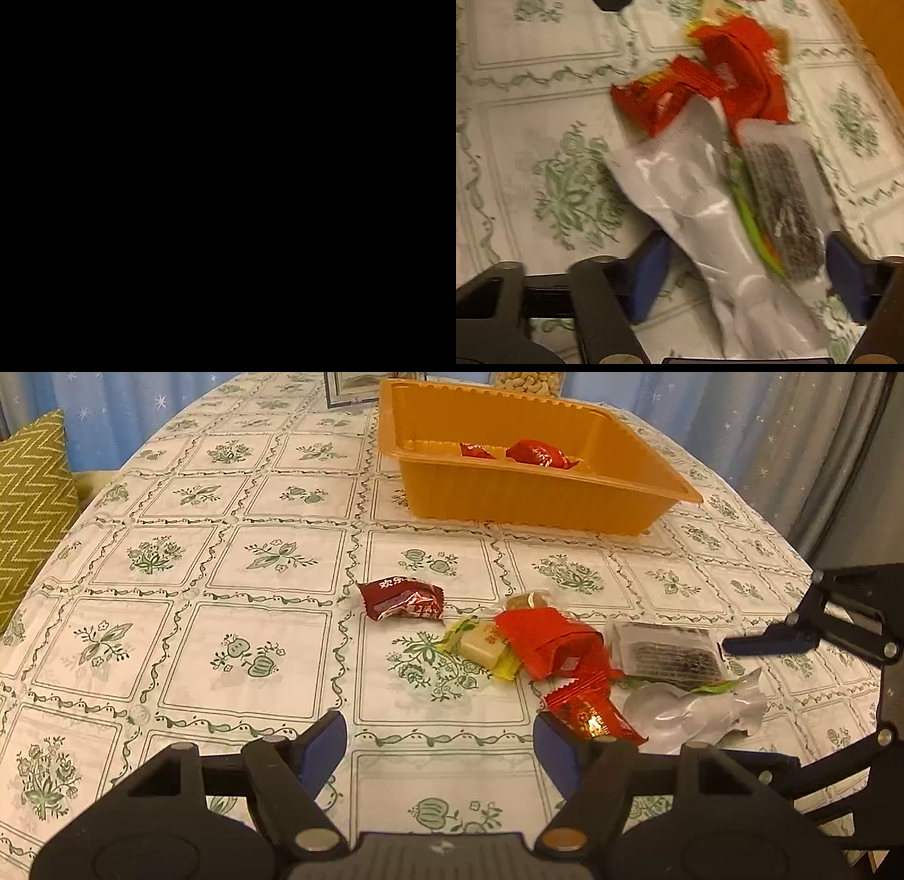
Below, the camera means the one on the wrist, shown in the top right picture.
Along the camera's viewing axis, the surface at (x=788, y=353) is 0.160 meters out.
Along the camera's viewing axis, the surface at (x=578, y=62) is 0.191 meters out.
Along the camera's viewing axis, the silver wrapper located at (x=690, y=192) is 0.168 meters out.
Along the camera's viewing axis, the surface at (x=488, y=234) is 0.148 meters out.
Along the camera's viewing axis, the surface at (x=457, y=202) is 0.147 meters out.
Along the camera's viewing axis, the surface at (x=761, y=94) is 0.201 meters out.
